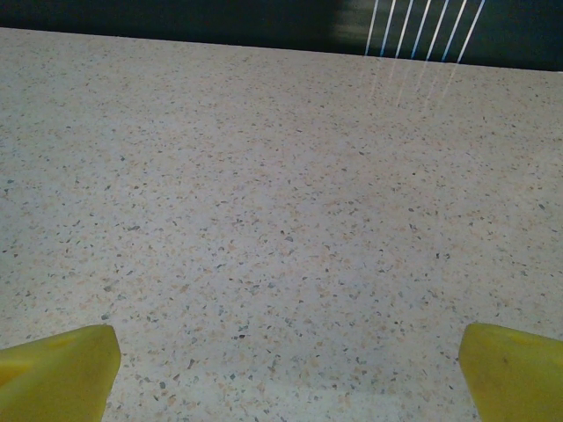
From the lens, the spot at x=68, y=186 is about 247 millimeters away.
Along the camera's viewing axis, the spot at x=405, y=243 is 225 millimeters out.
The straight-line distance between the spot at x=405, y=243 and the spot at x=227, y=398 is 141 millimeters.
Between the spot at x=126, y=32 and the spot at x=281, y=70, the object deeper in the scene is the spot at x=126, y=32.
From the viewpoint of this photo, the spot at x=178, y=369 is 168 millimeters away.
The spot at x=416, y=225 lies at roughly 235 millimeters from the camera.
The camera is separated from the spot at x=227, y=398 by 161 millimeters.
